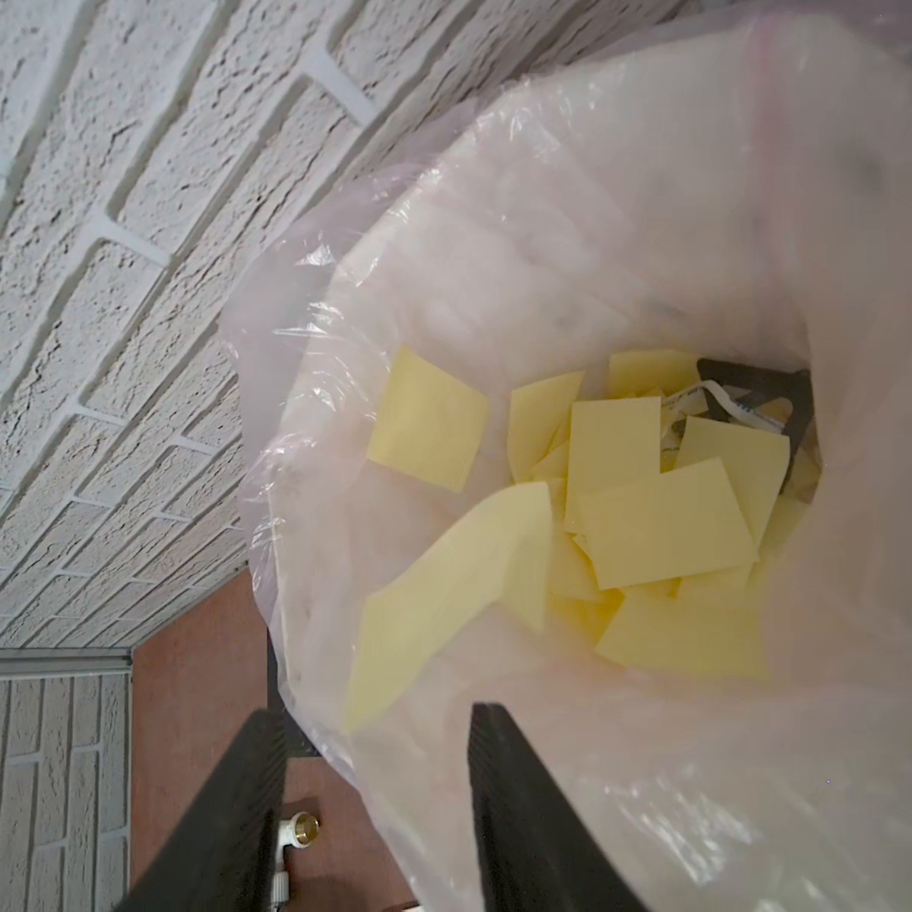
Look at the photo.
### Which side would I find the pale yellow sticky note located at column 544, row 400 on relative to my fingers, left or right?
That's right.

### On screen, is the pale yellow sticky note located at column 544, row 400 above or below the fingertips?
In the 2D image, the pale yellow sticky note located at column 544, row 400 is above the fingertips.

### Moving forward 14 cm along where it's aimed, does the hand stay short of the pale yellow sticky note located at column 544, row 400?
yes

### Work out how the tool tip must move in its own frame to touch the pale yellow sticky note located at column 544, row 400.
The gripper should go 9.5 cm to the right, 2.7 cm down and 23.0 cm forward.

